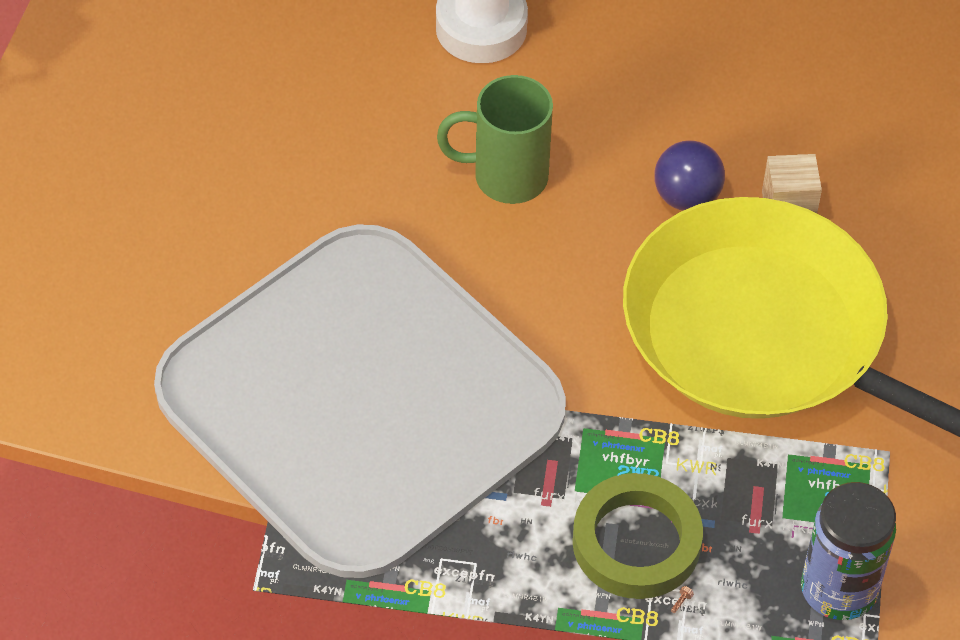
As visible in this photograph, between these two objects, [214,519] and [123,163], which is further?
[214,519]

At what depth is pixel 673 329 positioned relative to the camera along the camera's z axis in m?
2.481

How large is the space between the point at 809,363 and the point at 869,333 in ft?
0.199

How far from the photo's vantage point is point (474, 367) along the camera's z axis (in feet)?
8.048

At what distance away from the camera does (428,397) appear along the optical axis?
2434 mm

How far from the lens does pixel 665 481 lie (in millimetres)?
2363

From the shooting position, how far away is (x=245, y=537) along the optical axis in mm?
3136

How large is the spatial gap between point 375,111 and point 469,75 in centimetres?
10.2

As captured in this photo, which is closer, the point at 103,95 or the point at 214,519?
the point at 103,95

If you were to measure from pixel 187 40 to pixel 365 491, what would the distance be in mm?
553

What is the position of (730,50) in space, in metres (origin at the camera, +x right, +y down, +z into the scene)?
(0.248, -0.267, 2.676)

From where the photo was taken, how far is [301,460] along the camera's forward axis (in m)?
2.394

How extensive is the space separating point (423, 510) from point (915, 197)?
583 mm

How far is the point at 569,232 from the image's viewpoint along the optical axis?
254.6 centimetres

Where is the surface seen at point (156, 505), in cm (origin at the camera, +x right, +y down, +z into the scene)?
(-37.8, 21.7, 315.8)

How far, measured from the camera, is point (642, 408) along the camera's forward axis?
7.992ft

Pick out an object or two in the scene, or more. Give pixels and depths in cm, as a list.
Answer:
- ball (689, 174): 251.1 cm

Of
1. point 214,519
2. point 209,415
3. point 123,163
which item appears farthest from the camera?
point 214,519
